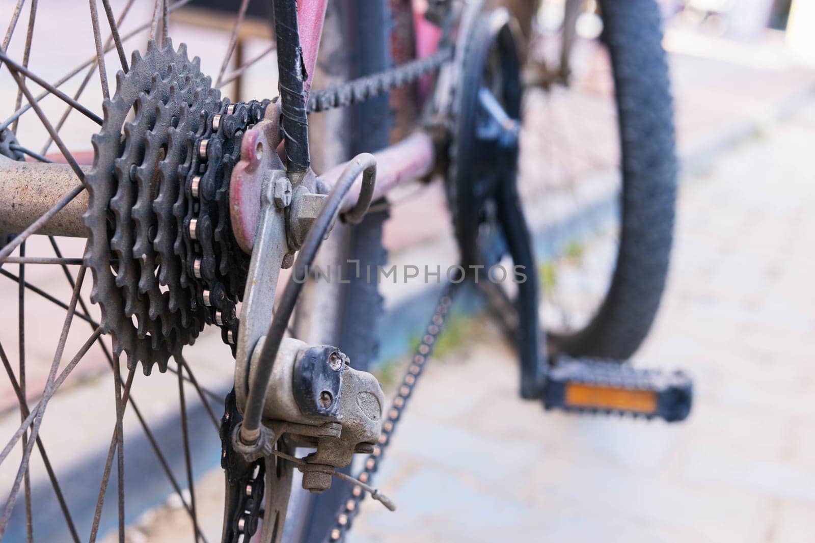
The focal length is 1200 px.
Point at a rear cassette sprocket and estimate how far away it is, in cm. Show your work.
Position in the image: (145, 206)
Endpoints: (145, 373), (153, 43)
Size in pixels = sqrt((153 - 145)^2 + (373 - 43)^2) = 330 px
Actual size ≈ 12.6 cm
Depth = focal length * actual size / size in pixels = 1200 * 12.6 / 330 = 45.8 cm
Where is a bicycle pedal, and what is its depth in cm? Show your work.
Position in the image: (618, 389)
Endpoints: (546, 382), (691, 397)
Size in pixels = sqrt((691 - 546)^2 + (397 - 382)^2) = 146 px
Actual size ≈ 9.0 cm
Depth = focal length * actual size / size in pixels = 1200 * 9.0 / 146 = 74.0 cm
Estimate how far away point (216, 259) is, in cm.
46.7
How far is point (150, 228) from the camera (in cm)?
45.4
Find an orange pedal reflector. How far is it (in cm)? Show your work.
Position in the image: (609, 398)
Endpoints: (566, 393), (656, 403)
Size in pixels = sqrt((656 - 566)^2 + (403 - 393)^2) = 91 px
Actual size ≈ 5.6 cm
Depth = focal length * actual size / size in pixels = 1200 * 5.6 / 91 = 73.8 cm
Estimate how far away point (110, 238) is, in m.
0.452
